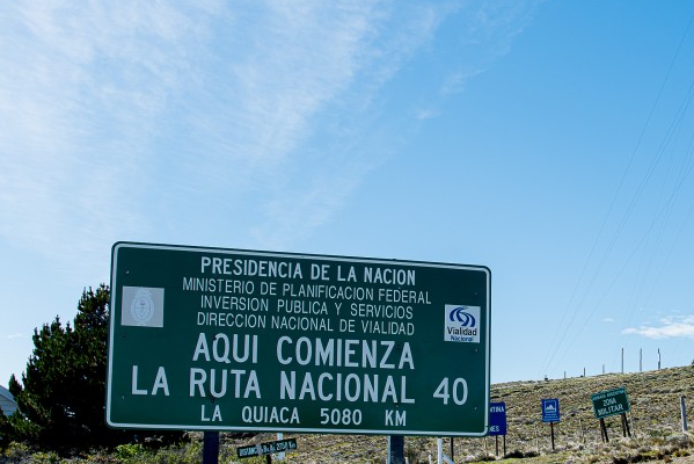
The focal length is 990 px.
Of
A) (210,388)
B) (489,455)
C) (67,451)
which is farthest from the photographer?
(489,455)

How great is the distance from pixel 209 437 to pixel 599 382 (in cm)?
6776

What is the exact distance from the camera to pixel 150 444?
27384mm

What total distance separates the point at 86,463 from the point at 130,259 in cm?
1129

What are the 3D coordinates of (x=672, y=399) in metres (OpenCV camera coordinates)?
(16.00, 8.26, 47.08)

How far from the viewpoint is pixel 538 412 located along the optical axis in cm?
5132

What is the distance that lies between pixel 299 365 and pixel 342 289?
720mm

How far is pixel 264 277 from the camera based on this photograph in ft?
26.9

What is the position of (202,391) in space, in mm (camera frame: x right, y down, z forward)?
(-1128, 1265, 7964)

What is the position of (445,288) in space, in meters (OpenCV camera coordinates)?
(0.84, 0.48, 8.33)

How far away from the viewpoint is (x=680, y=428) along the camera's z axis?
32.9m

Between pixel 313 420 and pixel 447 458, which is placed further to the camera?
pixel 447 458

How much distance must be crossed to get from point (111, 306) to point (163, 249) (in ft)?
2.02

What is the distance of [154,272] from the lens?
8.10m

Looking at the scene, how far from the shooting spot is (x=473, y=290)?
8356 millimetres

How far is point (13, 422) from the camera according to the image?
27.9 meters

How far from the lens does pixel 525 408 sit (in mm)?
54433

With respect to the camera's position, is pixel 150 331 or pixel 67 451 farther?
pixel 67 451

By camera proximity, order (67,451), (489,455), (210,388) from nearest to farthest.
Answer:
(210,388) < (67,451) < (489,455)

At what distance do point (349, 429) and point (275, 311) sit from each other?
3.73 feet

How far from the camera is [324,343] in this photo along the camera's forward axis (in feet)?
26.8

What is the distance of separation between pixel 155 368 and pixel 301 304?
49.1 inches

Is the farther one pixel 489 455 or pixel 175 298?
pixel 489 455
